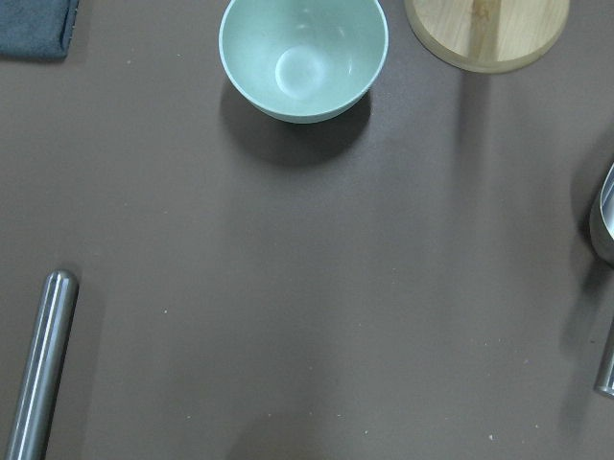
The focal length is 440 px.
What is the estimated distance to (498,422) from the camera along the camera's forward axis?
348 millimetres

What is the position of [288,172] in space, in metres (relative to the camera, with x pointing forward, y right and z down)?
(0.391, -0.018, -0.050)

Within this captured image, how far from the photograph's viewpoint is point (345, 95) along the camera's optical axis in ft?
1.247

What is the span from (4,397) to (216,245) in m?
0.212

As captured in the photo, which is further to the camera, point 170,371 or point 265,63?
point 265,63

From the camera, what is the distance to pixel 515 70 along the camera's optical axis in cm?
40.2

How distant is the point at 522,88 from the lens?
0.398 m

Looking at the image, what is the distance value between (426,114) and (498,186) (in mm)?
89

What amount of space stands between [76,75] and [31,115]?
0.055 metres

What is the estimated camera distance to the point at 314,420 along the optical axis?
0.353 m

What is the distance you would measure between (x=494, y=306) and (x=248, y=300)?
20.3 cm

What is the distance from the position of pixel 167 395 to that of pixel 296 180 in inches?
8.20

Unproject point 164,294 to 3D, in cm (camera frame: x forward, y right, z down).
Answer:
(37.5, -12.1, 5.6)

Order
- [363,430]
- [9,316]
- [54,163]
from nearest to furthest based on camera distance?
[363,430] < [9,316] < [54,163]

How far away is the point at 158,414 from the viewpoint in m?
0.357

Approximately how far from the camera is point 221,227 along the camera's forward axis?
0.384 metres

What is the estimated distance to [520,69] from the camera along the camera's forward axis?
1.318 feet

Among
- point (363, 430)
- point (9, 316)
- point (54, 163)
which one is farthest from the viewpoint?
point (54, 163)

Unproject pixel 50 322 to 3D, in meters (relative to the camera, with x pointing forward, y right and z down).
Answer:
(0.356, -0.207, 0.076)

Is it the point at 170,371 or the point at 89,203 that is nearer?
the point at 170,371

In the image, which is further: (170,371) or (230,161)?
(230,161)

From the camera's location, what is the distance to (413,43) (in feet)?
1.346

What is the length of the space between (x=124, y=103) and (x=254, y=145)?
0.128 metres
